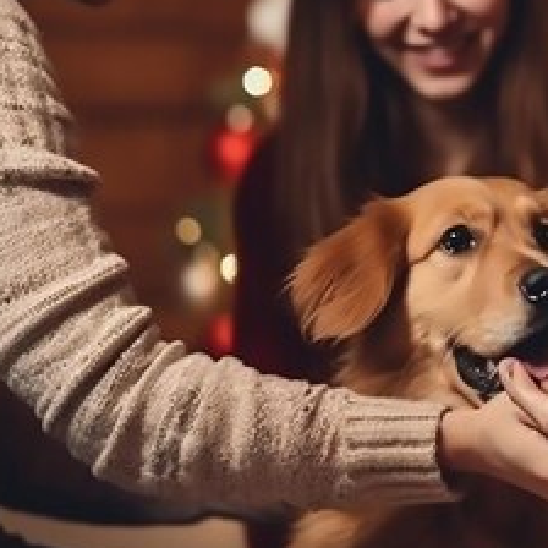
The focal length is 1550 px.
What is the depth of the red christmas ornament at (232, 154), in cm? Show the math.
Opposite edges: (231, 128), (231, 181)
Physical span ~ 10.3 cm
Apparent span = 181 - 128 = 53 px
Distance from the camera = focal length * physical span / apparent span = 1550 * 10.3 / 53 = 301.2 cm
